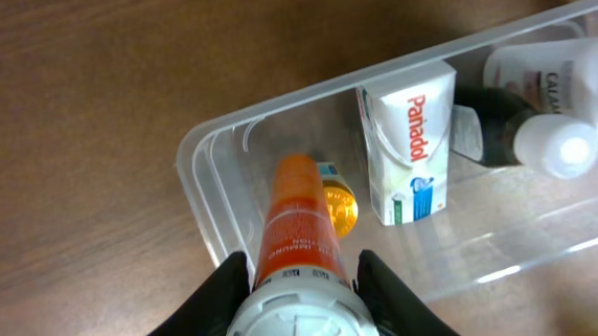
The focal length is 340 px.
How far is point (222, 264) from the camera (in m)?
0.083
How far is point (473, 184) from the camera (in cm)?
28.8
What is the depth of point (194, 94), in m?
0.252
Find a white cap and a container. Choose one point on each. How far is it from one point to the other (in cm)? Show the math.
White cap: at (557, 143), depth ≈ 15.9 cm
Container: at (525, 221), depth ≈ 30.1 cm
Difference in the image plane ≈ 10.2 cm
Depth difference = 30.1 - 15.9 = 14.2 cm
Straight-line distance = √(difference in the image plane² + depth difference²) = √(10.2² + 14.2²) = 17.5 cm
